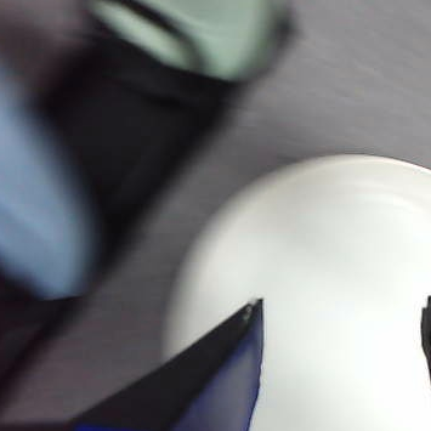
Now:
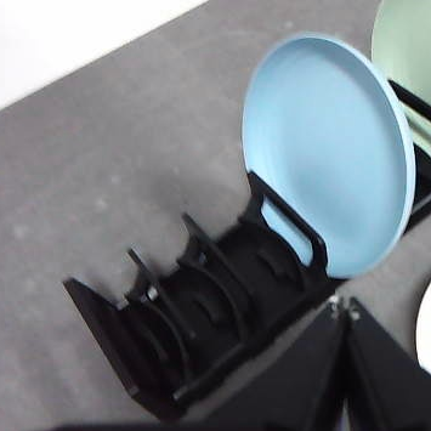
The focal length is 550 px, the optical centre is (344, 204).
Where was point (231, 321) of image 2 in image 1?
out of view
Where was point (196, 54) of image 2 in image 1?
out of view
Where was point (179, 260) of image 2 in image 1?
out of view
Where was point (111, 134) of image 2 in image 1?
out of view
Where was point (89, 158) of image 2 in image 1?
out of view
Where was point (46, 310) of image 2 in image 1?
out of view
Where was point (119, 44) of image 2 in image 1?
out of view
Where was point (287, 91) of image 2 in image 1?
out of view
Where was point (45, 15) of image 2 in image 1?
out of view
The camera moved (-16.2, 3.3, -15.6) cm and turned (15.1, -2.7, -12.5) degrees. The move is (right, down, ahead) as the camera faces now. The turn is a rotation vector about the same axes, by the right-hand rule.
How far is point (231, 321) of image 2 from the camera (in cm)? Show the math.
Same point in image 1: out of view, so can't triangulate
Depth by eye ≈ 46.6 cm
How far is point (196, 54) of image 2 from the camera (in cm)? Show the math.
Same point in image 1: out of view, so can't triangulate
Depth by eye ≈ 71.7 cm
